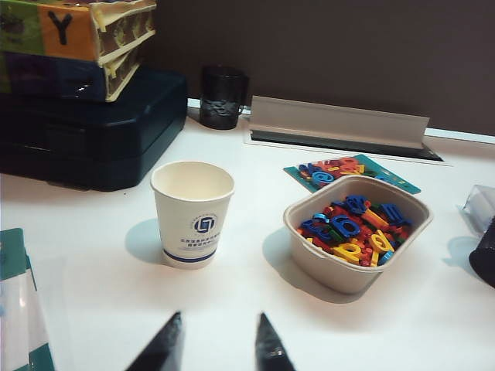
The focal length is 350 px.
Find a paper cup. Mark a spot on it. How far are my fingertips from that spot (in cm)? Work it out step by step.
Where the fingertips would meet: at (219, 327), depth ≈ 9.5 cm
Paper cup: at (194, 212), depth ≈ 29.3 cm
Ahead = object depth - fingertip depth = 29.3 - 9.5 = 19.8 cm
Right of the fingertips ≈ -4.1 cm
Down from the fingertips ≈ -1.6 cm
Distance = sqrt(ahead^2 + right^2 + down^2) = sqrt(19.8^2 + (-4.1)^2 + (-1.6)^2) = 20.3 cm
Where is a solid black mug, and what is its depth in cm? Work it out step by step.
Pixel: (222, 97)
Opposite edges: (222, 129), (226, 66)
Size in the image = sqrt((226 - 222)^2 + (129 - 66)^2) = 63 px
Physical size ≈ 11.5 cm
Depth = focal length * physical size / size in the image = 350 * 11.5 / 63 = 63.9 cm
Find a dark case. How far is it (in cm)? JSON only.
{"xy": [93, 131], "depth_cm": 38.7}
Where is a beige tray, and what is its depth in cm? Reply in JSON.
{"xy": [303, 248], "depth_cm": 33.0}
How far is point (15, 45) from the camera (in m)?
0.374
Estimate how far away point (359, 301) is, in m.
0.334
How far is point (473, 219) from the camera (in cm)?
49.2
